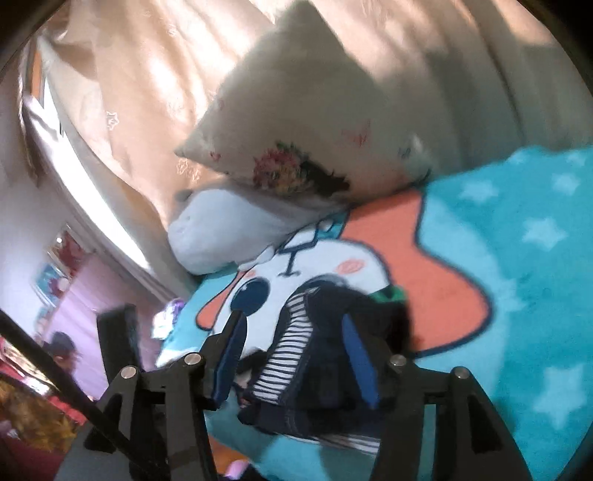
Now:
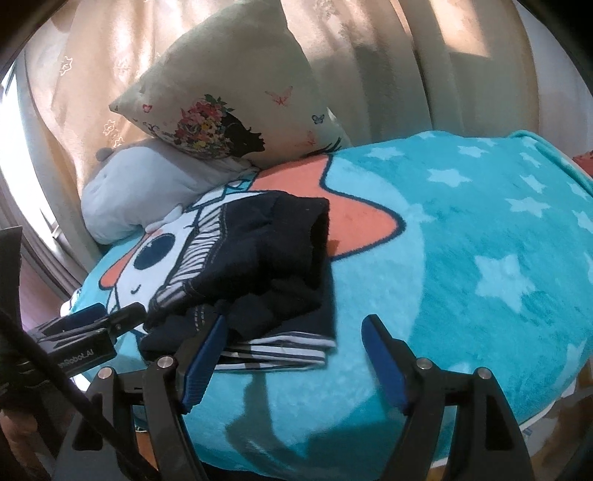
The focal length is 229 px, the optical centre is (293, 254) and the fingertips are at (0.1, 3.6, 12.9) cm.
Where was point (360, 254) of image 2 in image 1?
[444, 353]
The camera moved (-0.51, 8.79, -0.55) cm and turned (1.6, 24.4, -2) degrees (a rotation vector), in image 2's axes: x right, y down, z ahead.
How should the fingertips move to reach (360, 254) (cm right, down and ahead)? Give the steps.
Same point in image 1: (444, 353)
Lens distortion: too large to triangulate
Estimated depth ≈ 18.6 cm
Right of the camera ≈ 5.6 cm
Down from the camera ≈ -0.1 cm
Offset = (right, down, depth) − fingertips = (5.6, -0.1, 18.6) − (0.1, 3.6, 12.9) = (5.5, -3.7, 5.7) cm
Between the fingers? no
